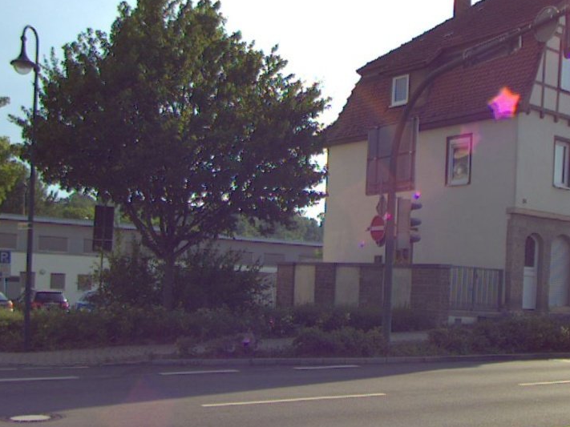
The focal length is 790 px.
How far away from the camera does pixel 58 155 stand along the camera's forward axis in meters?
18.7

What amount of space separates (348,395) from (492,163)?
1550 cm

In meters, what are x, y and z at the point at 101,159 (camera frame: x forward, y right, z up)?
(20.41, -4.66, 1.28)

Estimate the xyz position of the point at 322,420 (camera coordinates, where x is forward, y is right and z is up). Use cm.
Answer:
(854, 41, -219)

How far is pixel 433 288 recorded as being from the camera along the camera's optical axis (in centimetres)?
2198

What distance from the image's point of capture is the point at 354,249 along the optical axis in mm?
29410

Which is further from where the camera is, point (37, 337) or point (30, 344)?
point (37, 337)

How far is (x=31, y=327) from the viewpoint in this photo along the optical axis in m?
18.2

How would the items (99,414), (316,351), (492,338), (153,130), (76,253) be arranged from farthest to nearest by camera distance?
(76,253) → (492,338) → (153,130) → (316,351) → (99,414)

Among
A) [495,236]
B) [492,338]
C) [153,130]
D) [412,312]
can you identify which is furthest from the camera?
[495,236]

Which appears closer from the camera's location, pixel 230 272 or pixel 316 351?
pixel 316 351

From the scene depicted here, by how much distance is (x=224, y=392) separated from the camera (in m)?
10.6

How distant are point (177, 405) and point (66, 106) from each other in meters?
12.1

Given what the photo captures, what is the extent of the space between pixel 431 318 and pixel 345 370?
862 centimetres

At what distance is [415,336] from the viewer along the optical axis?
726 inches

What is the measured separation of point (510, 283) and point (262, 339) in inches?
413

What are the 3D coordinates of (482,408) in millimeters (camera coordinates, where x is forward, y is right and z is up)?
(9649, 2466, -2352)

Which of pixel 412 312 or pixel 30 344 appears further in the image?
pixel 412 312

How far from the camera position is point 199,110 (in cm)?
1859

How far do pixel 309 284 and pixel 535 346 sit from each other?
924 cm

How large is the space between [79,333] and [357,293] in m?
9.19

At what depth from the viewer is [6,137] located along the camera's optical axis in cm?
2346

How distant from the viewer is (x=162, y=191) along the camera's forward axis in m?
20.3
